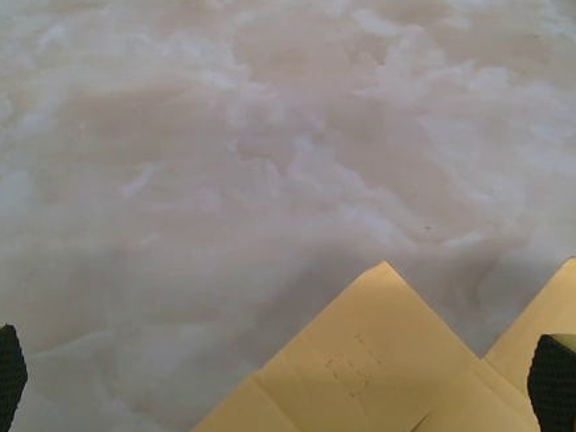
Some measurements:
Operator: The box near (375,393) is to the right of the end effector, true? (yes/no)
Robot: yes
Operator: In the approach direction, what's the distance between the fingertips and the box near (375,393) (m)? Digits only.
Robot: 0.022
